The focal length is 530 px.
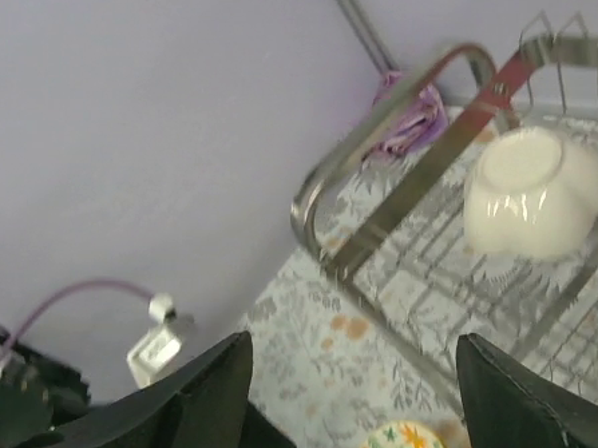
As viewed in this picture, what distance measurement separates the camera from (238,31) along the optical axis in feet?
2.927

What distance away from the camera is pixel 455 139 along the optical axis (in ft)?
1.257

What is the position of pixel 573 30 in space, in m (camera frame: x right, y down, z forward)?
(0.388, -0.276, 0.707)

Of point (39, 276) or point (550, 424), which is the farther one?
point (39, 276)

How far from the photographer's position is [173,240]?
0.933m

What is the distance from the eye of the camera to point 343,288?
1.176 ft

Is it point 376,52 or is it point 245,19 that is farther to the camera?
point 376,52

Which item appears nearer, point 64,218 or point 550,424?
point 550,424

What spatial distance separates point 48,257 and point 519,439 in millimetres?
855

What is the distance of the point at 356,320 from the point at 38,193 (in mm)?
501

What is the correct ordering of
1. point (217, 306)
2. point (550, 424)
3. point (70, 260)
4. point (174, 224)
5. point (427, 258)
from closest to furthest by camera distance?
point (550, 424) → point (427, 258) → point (70, 260) → point (174, 224) → point (217, 306)

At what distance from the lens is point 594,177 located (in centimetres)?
28.9

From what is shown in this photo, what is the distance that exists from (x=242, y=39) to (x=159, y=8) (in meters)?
0.145

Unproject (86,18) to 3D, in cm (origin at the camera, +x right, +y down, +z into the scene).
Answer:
(-29.4, -28.7, 76.3)

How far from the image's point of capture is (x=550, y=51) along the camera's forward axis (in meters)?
0.372

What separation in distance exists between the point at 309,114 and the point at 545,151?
753 mm

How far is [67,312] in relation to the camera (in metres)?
0.867

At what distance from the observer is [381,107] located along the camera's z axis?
1.114 feet

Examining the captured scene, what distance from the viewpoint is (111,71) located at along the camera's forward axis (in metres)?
0.802

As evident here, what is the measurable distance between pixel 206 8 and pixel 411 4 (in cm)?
34.8

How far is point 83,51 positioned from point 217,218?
343mm

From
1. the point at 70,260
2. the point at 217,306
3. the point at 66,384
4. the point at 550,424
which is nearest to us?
the point at 550,424

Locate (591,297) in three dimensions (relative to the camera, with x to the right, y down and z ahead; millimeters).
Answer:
(355, 89, 599)
